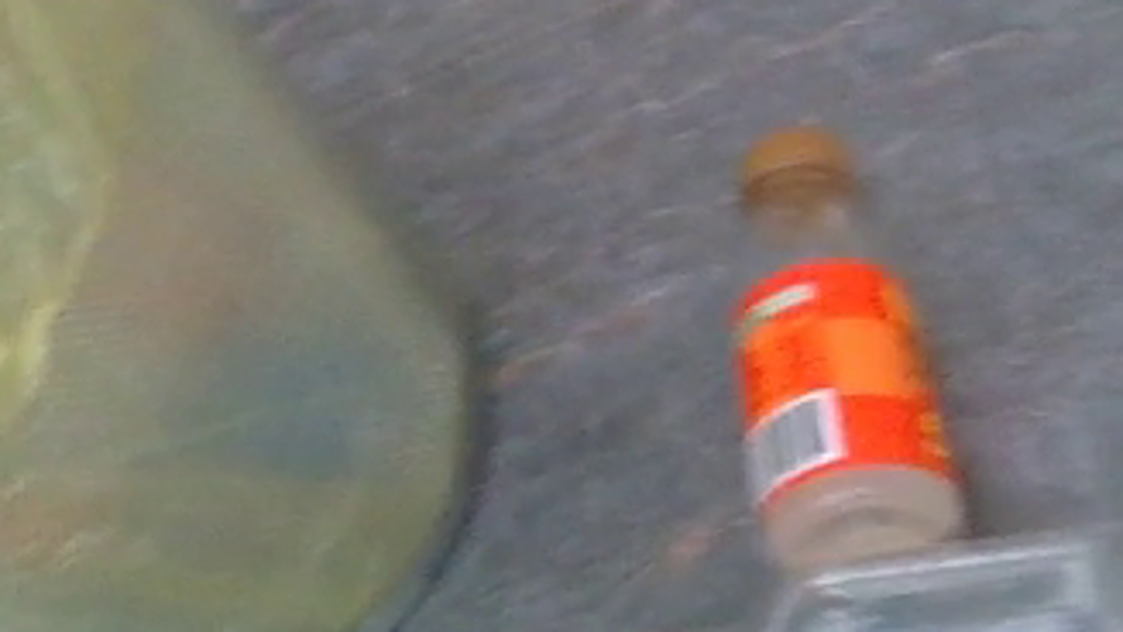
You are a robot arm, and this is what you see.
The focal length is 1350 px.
Would you say the orange-label bottle is wider than 4 in?
Answer: No.
